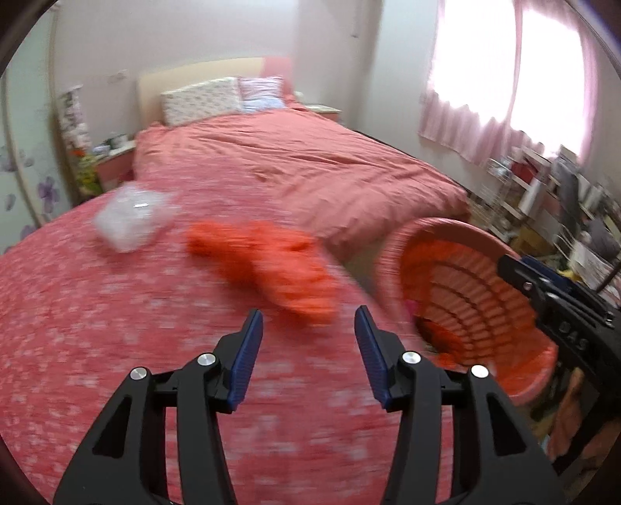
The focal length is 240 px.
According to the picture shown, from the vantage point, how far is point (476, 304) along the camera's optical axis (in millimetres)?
347

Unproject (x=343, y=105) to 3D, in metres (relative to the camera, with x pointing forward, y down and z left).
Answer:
(2.612, -1.900, -0.436)

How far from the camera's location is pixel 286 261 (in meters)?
0.199

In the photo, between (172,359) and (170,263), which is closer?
(172,359)

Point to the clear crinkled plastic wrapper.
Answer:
(129, 217)

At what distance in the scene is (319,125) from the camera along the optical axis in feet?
5.083

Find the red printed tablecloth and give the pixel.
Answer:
(97, 330)

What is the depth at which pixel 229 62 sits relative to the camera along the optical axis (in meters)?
1.574

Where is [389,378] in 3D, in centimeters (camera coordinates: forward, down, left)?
(7.0, 4.2, -2.7)

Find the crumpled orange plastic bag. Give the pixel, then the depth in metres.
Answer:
(268, 264), 0.185 metres

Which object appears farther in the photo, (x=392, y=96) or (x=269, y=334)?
(x=392, y=96)

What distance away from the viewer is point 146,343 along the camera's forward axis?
15.2 cm

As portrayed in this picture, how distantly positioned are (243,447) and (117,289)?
190mm

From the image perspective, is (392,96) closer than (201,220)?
No

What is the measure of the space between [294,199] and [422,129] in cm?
219.3

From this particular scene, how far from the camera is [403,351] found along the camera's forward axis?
0.081 m

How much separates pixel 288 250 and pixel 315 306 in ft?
0.212

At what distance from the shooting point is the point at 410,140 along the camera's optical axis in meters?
2.361

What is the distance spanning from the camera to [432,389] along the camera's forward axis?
5.7 cm

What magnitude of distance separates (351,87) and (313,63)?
0.656 meters
